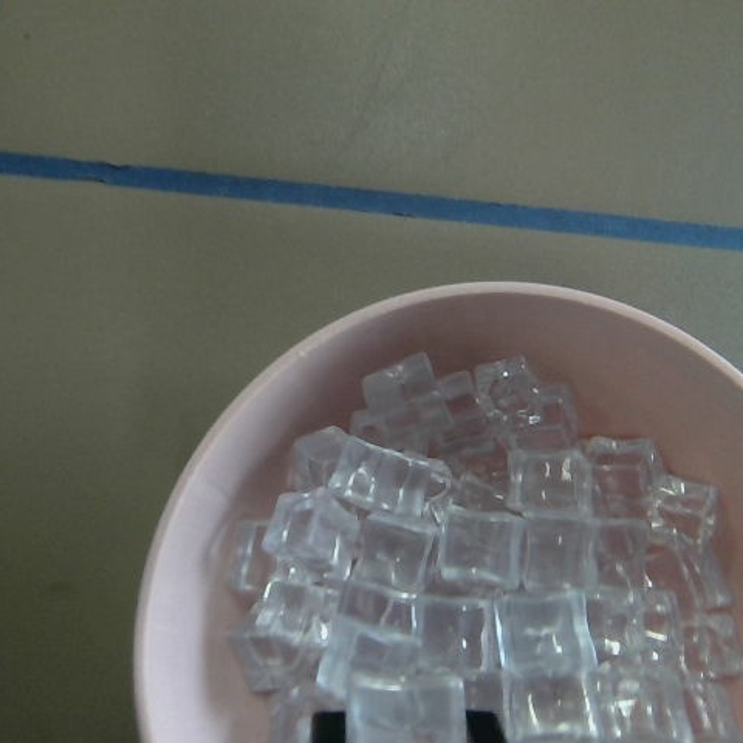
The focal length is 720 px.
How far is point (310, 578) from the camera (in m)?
0.229
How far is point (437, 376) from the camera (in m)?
0.257
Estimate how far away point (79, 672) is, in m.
0.283
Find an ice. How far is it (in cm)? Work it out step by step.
Pixel: (392, 708)
Edges: (349, 708), (465, 708)
Apparent size = 465 − 349 = 116 px
Actual size ≈ 2.6 cm
Depth = focal length × actual size ÷ apparent size = 720 × 2.6 ÷ 116 = 16.1 cm
